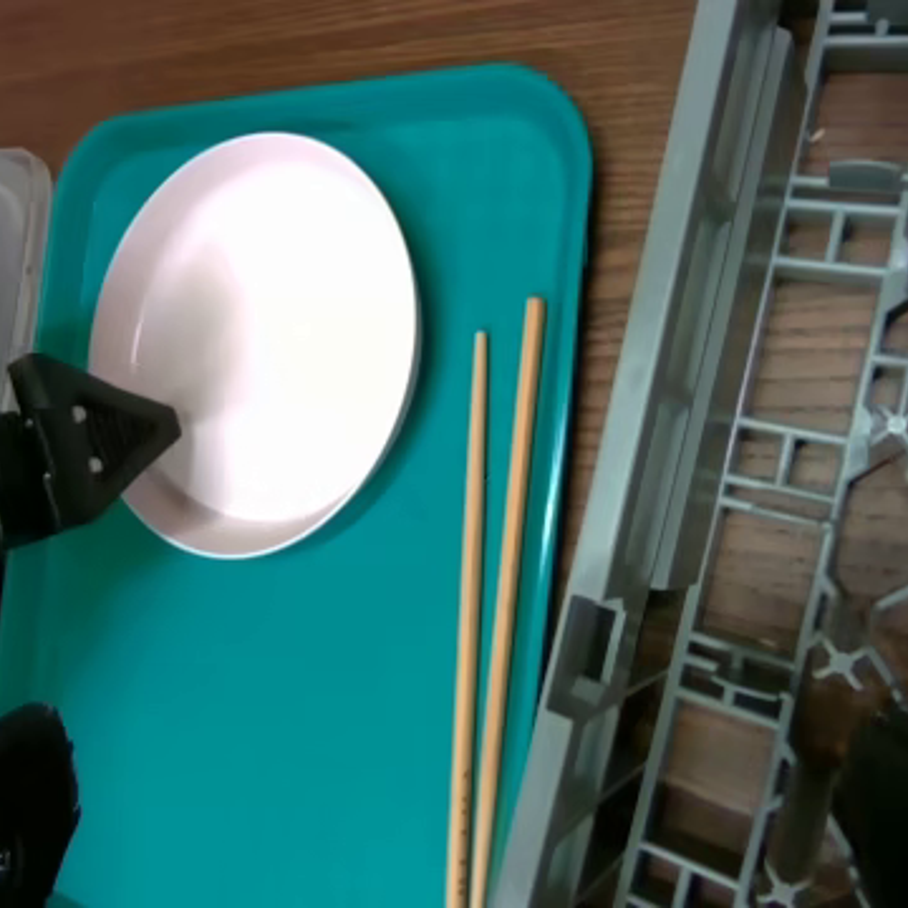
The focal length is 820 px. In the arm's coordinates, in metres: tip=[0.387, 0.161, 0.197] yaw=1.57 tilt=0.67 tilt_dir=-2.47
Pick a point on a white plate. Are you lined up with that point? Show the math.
White plate: at (256, 306)
Spot straight below the gripper: (725, 597)
Error right in the picture ≈ -0.202 m
Error up in the picture ≈ 0.120 m
Picture right, in the arm's axes = (cos(yaw), sin(yaw)) = (cos(1.57), sin(1.57)) = (0.001, 1.000)
Picture up, in the arm's axes = (-sin(yaw), cos(yaw)) = (-1.000, 0.001)
Move = error right · picture right + error up · picture up = -0.202 · (0.001, 1.000) + 0.120 · (-1.000, 0.001) = (-0.120, -0.202) m
Target = tip + move = (0.387, 0.161) + (-0.120, -0.202) = (0.267, -0.041) m
Distance to move = √((-0.120)² + (-0.202)²) = 0.235 m
Lined up (within 0.02 m)? 0.235 ≥ 0.02, so no
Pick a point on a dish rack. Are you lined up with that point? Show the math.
Dish rack: at (704, 465)
Spot straight below the gripper: (725, 597)
Error right in the picture ≈ 0.000 m
Error up in the picture ≈ 0.042 m
Picture right, in the arm's axes = (cos(yaw), sin(yaw)) = (cos(1.57), sin(1.57)) = (0.001, 1.000)
Picture up, in the arm's axes = (-sin(yaw), cos(yaw)) = (-1.000, 0.001)
Move = error right · picture right + error up · picture up = 0.000 · (0.001, 1.000) + 0.042 · (-1.000, 0.001) = (-0.042, 0.000) m
Target = tip + move = (0.387, 0.161) + (-0.042, 0.000) = (0.345, 0.161) m
Distance to move = √((-0.042)² + 0.000²) = 0.042 m
Lined up (within 0.02 m)? 0.042 ≥ 0.02, so no
